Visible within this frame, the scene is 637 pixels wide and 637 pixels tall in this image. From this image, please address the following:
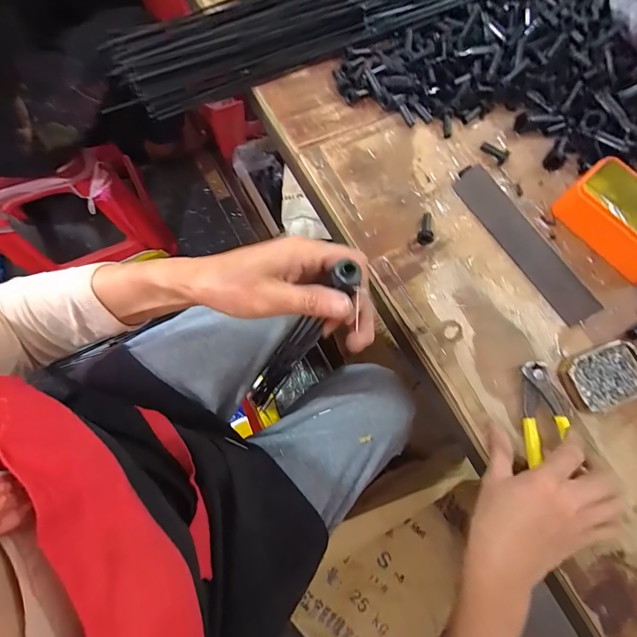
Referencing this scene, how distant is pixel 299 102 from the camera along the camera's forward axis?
1.488ft

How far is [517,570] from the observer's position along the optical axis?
283mm

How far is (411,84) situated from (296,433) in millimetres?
486

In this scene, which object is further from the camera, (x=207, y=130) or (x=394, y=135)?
(x=207, y=130)

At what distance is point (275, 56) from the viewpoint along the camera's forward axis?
45.3 centimetres

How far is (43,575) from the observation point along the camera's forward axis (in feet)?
0.617

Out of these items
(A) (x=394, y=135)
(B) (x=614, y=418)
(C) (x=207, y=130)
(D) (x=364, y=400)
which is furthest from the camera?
(C) (x=207, y=130)

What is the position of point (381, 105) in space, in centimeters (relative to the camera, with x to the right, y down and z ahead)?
(8.2, -27.7, 46.0)

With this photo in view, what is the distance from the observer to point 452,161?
452 mm

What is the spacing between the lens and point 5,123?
0.585 metres

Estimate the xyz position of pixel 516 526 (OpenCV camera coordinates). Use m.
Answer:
(0.168, 0.177, 0.300)

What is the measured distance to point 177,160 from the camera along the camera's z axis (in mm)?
1158

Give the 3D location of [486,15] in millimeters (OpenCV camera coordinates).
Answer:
(218, -395, 461)

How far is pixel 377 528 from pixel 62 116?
3.187ft

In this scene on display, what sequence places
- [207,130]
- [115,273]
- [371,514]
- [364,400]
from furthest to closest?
1. [207,130]
2. [371,514]
3. [364,400]
4. [115,273]

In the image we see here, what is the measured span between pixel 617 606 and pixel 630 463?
13.2 centimetres

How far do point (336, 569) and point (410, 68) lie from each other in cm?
97.4

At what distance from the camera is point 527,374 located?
379 millimetres

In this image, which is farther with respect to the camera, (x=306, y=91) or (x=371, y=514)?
(x=371, y=514)

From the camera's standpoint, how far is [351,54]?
1.540ft

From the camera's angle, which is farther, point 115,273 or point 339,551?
point 339,551

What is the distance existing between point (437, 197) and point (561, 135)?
0.663 ft

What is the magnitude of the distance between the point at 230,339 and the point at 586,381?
0.412 m
